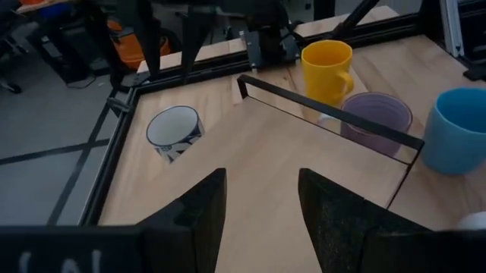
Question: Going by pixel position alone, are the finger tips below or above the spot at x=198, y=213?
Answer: above

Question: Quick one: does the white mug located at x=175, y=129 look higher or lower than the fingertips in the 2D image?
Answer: higher

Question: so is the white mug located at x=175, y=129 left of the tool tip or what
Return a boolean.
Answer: true

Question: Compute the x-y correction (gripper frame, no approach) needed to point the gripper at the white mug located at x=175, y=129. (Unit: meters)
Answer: left: 0.12 meters, down: 0.06 meters

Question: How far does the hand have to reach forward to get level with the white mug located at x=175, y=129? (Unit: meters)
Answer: roughly 0.27 meters

